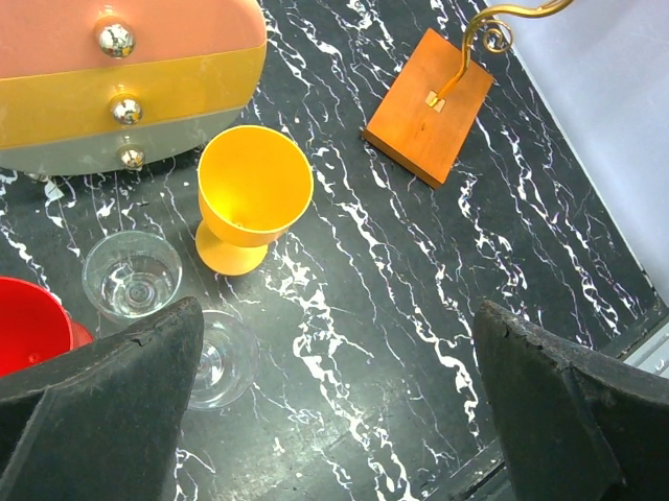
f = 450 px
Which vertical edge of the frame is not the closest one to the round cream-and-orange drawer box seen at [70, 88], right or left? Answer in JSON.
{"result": "right"}

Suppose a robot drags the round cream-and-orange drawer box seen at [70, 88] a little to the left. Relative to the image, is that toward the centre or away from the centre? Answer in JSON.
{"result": "away from the centre"}

